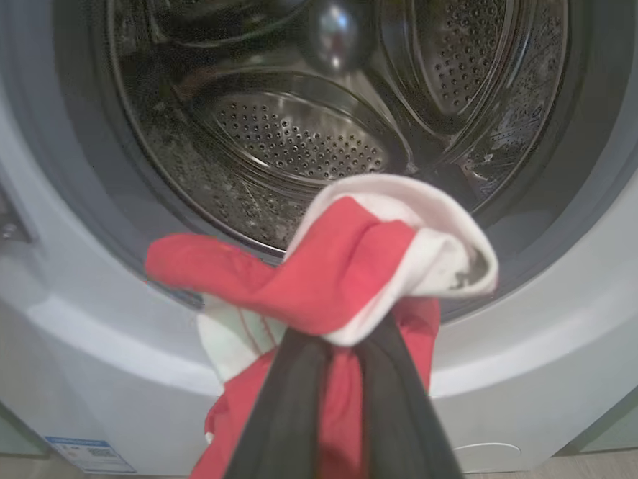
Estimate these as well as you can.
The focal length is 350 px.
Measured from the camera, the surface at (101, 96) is 0.217 meters away.
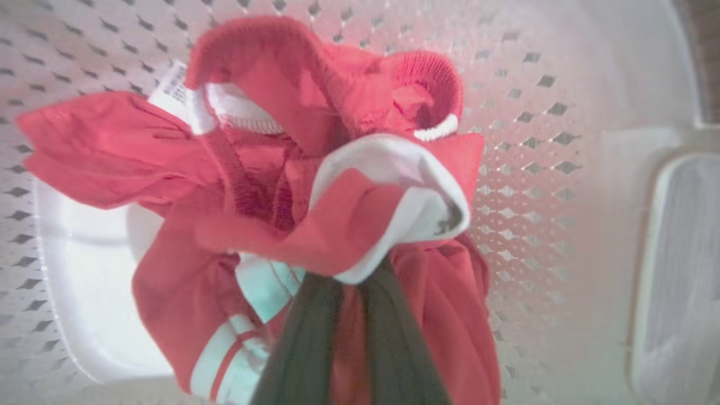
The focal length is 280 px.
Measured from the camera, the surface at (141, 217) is 0.164 meters away.
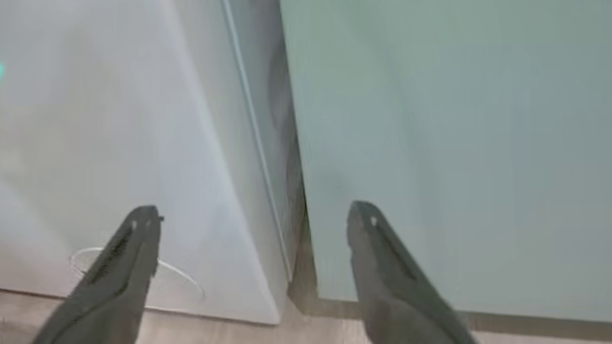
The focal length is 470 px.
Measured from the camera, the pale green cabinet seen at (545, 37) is 0.163 meters away.
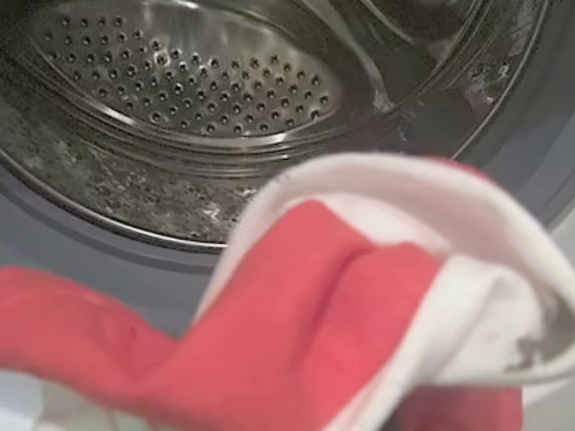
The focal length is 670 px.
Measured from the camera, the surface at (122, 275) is 0.350 meters away.
